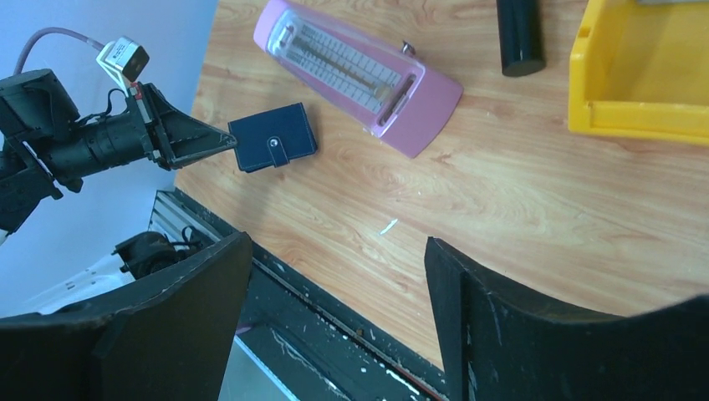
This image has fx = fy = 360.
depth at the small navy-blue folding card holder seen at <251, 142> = 47.7 centimeters.
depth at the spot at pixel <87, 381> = 6.0 centimeters.
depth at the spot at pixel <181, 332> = 9.0 centimeters.
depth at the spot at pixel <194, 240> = 68.3 centimeters.
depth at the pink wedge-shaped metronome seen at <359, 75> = 30.0 centimeters.
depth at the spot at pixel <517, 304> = 7.5 centimeters.
